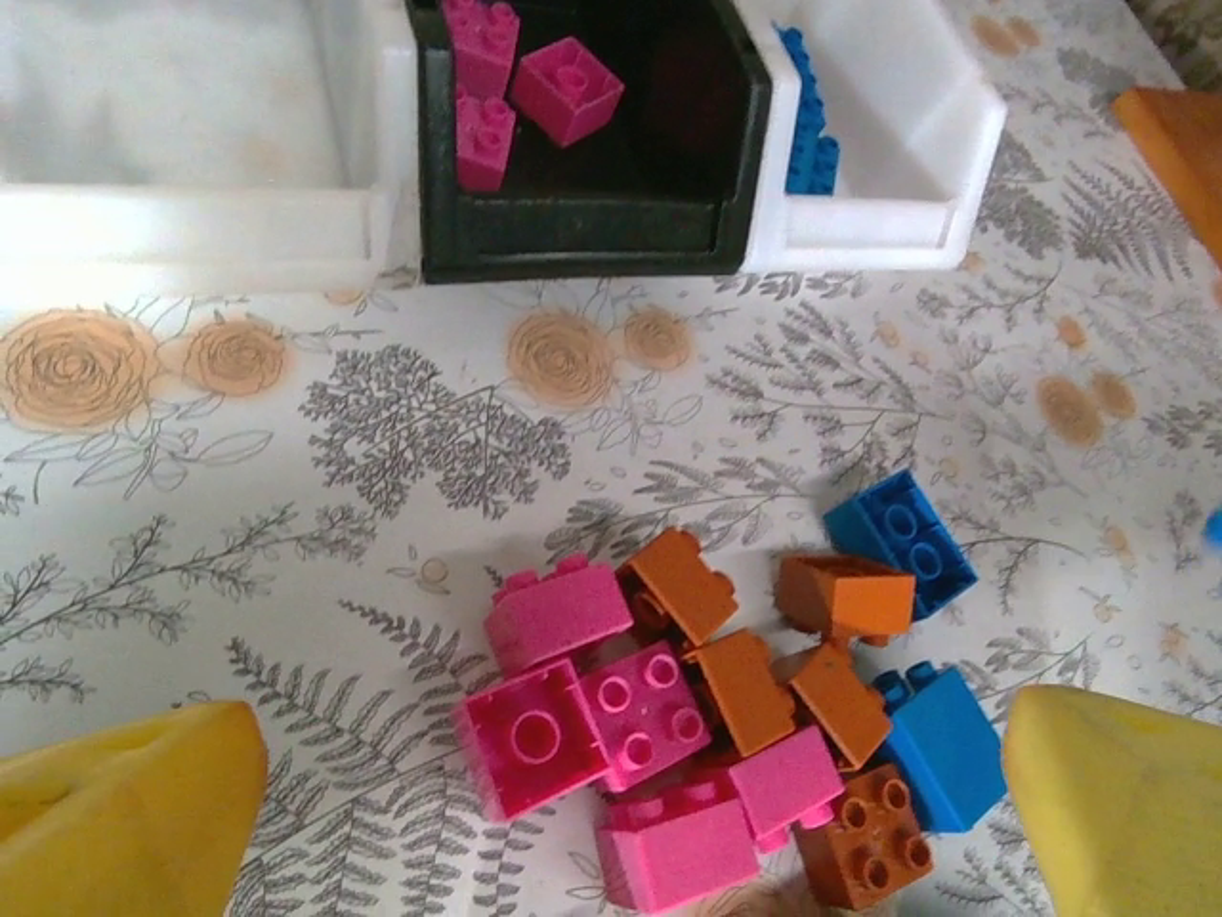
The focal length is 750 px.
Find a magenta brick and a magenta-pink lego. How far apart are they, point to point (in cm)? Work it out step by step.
Magenta brick: pixel (569, 610), depth ~ 20.0 cm
Magenta-pink lego: pixel (566, 90), depth ~ 29.6 cm
Offset across the image ~ 18.8 cm
Depth offset = 29.6 - 20.0 = 9.6 cm
Straight-line distance = sqrt(offset across the image**2 + depth offset**2) = sqrt(18.8**2 + 9.6**2) = 21.1 cm
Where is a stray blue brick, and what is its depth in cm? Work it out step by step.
Pixel: (888, 524)
Opposite edges: (862, 494), (938, 608)
Apparent span = sqrt((938 - 862)**2 + (608 - 494)**2) = 137 px
Physical span ~ 4.7 cm
Distance = focal length * physical span / apparent span = 750 * 4.7 / 137 = 25.7 cm
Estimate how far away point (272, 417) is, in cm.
22.5
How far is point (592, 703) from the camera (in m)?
0.202
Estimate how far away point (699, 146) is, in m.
0.279
